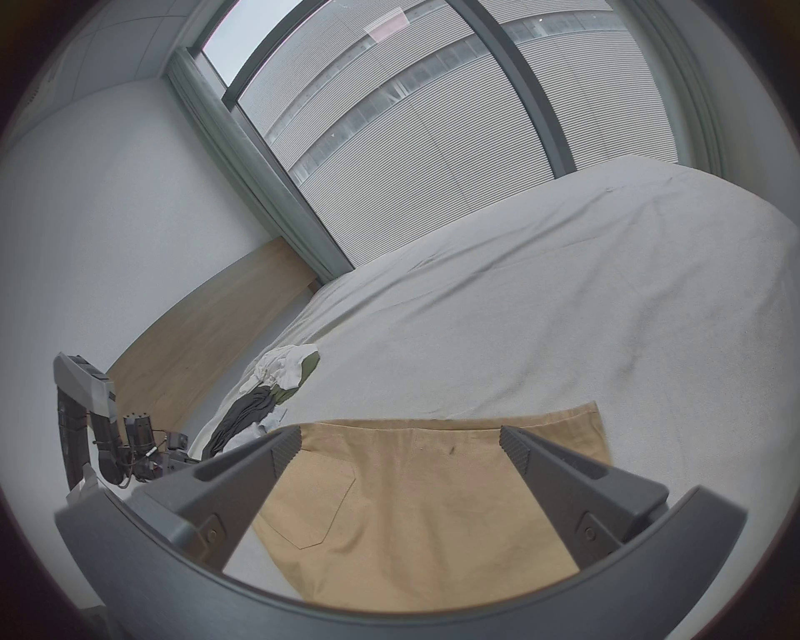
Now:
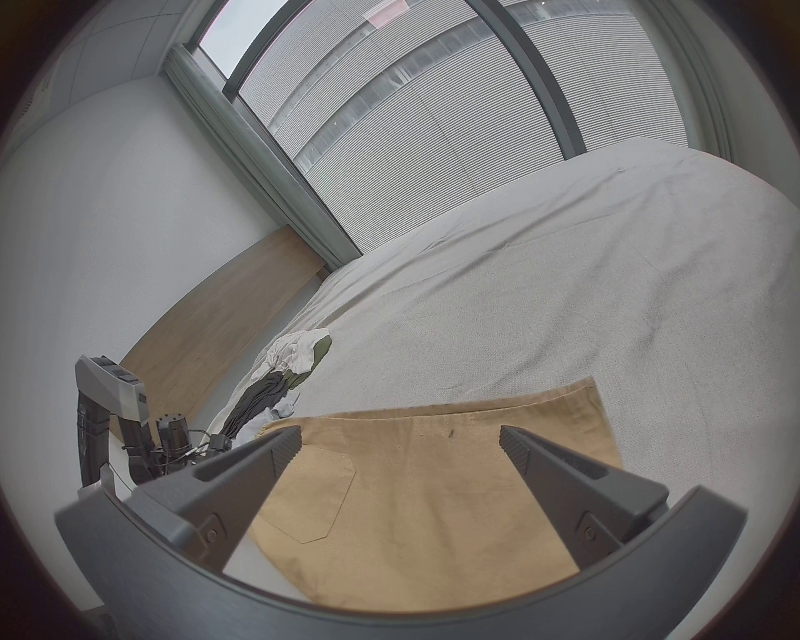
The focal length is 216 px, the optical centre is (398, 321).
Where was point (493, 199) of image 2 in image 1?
[484, 218]
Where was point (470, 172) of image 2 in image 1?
[461, 189]
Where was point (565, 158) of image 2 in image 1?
[556, 176]
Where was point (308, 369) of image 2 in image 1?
[295, 385]
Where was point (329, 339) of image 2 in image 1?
[317, 355]
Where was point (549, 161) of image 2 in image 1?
[540, 180]
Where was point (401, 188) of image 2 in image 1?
[393, 203]
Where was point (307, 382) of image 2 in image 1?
[294, 398]
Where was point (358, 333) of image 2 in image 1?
[346, 351]
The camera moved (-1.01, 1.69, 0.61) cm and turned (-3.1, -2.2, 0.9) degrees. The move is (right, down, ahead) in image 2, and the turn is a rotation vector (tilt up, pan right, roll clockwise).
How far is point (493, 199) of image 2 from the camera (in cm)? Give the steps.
Match in image 1: (484, 218)
Lens distortion: too large to triangulate
Estimated depth ≈ 71.6 cm
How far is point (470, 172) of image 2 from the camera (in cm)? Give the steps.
Match in image 1: (461, 189)
Lens distortion: too large to triangulate
Estimated depth ≈ 94.2 cm
